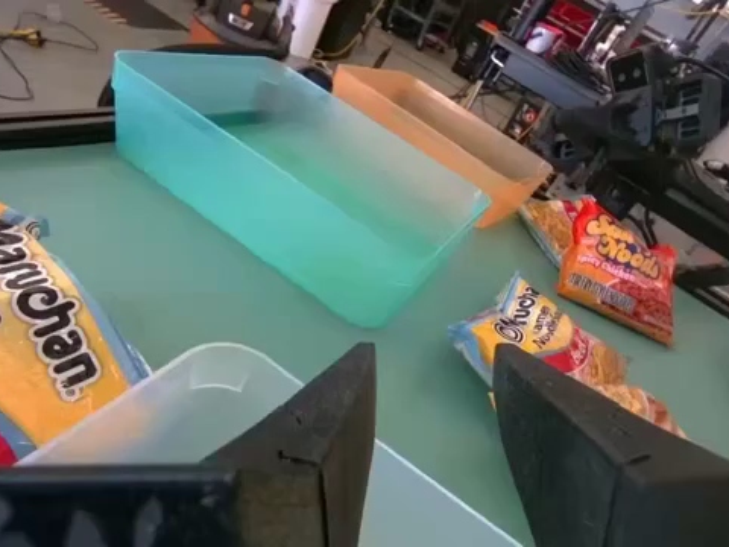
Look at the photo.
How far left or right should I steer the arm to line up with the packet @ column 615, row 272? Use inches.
8.6 in to the right.

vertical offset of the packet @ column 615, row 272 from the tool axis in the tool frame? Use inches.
4.3 in down.

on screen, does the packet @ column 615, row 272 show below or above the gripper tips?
Above.

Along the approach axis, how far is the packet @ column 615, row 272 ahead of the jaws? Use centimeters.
37.6 cm.

